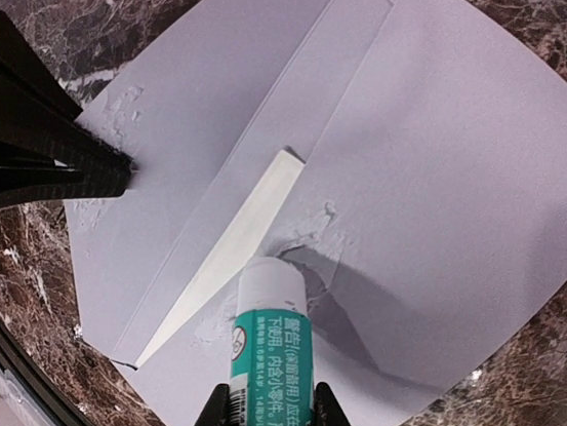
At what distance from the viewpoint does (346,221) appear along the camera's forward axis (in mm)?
107

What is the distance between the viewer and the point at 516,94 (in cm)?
8.3

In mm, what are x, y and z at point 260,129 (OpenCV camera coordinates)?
(-7, -27, 114)

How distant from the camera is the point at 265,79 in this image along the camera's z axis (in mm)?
111

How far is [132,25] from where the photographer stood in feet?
0.43

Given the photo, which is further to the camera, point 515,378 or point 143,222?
point 143,222

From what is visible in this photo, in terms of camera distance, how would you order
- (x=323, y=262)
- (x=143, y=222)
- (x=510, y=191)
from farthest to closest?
(x=143, y=222)
(x=323, y=262)
(x=510, y=191)

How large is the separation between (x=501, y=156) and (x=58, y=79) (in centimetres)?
20.6

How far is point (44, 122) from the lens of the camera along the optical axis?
8.5 centimetres

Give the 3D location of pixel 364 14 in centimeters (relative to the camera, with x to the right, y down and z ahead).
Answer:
(2.6, -6.2, 9.7)

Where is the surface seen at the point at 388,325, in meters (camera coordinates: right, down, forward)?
(0.034, 0.036, 0.106)

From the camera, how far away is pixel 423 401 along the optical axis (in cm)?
10.4

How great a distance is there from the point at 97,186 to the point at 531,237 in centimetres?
14.1

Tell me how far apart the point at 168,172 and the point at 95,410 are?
0.17 m

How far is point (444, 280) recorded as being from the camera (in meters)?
0.10

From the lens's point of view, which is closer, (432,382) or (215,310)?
(432,382)

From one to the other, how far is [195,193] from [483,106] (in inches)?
3.96

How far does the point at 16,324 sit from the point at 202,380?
0.19 m

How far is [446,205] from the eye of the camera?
9.6cm

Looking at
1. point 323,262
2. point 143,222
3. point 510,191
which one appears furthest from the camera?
point 143,222

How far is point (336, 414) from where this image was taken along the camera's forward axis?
0.07 metres

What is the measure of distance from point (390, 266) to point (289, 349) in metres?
0.04
